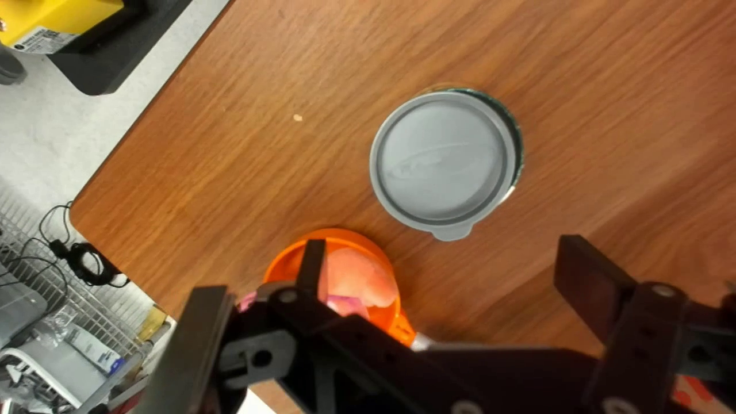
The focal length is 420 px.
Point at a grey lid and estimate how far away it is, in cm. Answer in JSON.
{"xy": [443, 161], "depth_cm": 20.1}
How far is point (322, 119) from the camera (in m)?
0.259
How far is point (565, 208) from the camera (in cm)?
25.4
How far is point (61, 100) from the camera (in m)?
1.116
